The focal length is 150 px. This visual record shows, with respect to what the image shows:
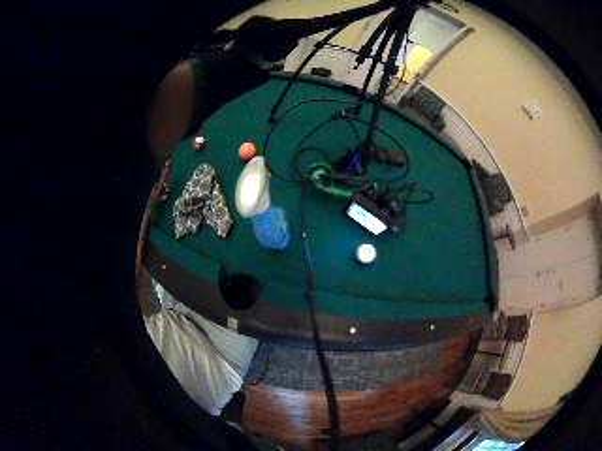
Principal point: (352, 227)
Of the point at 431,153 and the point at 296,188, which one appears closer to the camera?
the point at 296,188

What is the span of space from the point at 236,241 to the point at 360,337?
392mm

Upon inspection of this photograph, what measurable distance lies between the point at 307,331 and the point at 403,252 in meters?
0.337

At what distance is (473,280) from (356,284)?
52.8cm

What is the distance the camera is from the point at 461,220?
57.2 cm

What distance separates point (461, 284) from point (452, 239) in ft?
0.609

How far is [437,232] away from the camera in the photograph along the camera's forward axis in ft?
1.661

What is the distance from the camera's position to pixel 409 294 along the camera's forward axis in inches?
16.08

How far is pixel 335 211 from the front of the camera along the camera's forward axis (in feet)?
1.388

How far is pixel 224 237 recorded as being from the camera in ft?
0.984

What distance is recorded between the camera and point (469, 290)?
482 mm

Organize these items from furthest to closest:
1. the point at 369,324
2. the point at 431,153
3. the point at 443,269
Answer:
the point at 431,153, the point at 443,269, the point at 369,324

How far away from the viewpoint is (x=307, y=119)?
1.668 feet

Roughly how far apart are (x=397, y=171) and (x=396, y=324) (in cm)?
52.6

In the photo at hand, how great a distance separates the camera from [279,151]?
16.70 inches

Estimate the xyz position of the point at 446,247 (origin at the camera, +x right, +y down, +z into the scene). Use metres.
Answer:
(0.347, 0.073, 0.501)

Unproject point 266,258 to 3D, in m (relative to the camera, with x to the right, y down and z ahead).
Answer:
(-0.207, 0.074, 0.326)

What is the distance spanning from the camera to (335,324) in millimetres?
317

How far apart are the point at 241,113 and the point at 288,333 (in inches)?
31.84

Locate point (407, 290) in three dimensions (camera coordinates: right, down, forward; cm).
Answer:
(15.9, 18.5, 41.0)

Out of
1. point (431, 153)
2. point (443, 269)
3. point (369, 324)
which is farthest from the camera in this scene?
point (431, 153)

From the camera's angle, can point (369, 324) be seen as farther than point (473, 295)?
No
